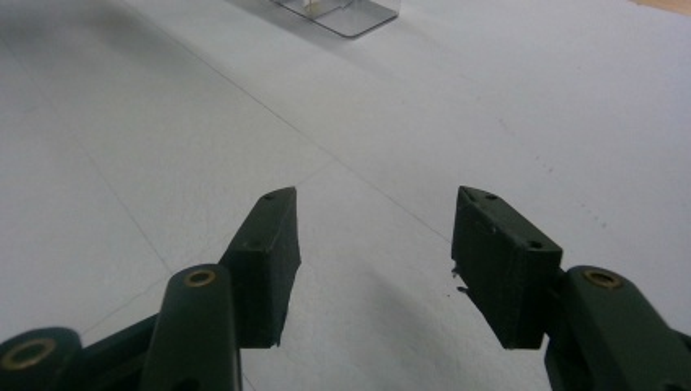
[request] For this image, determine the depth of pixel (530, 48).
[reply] roughly 25.0 cm
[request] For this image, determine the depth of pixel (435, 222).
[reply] roughly 15.8 cm
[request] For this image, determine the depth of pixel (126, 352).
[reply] roughly 6.3 cm
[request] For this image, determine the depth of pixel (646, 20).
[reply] roughly 27.3 cm
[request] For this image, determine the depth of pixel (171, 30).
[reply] roughly 27.3 cm
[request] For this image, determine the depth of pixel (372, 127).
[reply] roughly 19.8 cm
